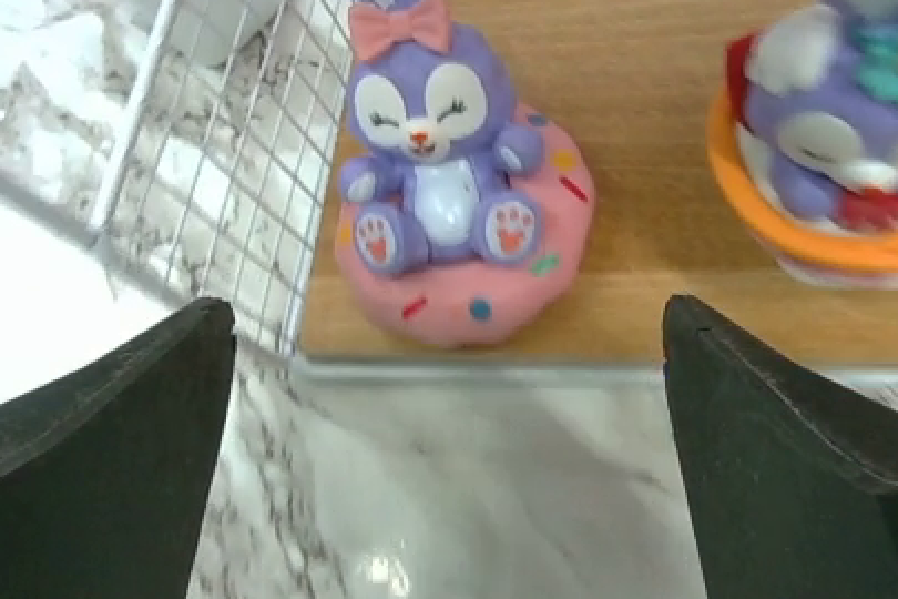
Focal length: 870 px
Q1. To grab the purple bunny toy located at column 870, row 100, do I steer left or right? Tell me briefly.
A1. The purple bunny toy located at column 870, row 100 is positioned to the gripper's right.

